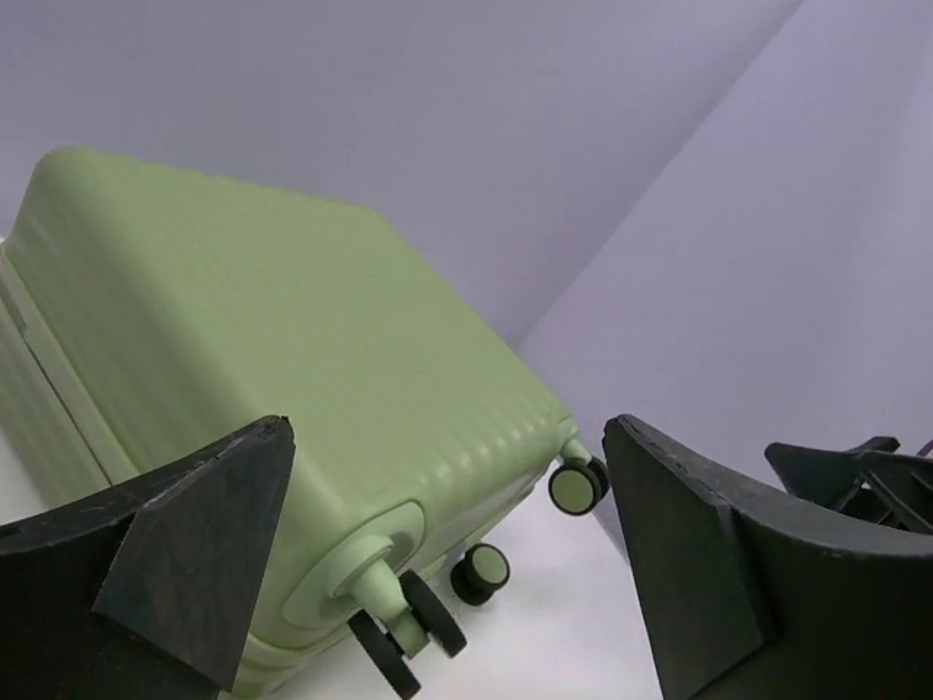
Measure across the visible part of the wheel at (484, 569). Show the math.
True span: about 6.9 cm
Edge pixels: (457, 596), (501, 553)
Span in the image = sqrt((501 - 457)^2 + (596 - 553)^2) = 62 px
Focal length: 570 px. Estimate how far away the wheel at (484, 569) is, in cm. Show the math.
Depth = focal length * true span / span in the image = 570 * 6.9 / 62 = 63.4 cm
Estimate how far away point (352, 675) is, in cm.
49.9
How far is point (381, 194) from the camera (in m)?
0.87
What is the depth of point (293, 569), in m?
0.30
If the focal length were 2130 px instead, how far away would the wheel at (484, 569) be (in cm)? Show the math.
Depth = focal length * true span / span in the image = 2130 * 6.9 / 62 = 237.0 cm
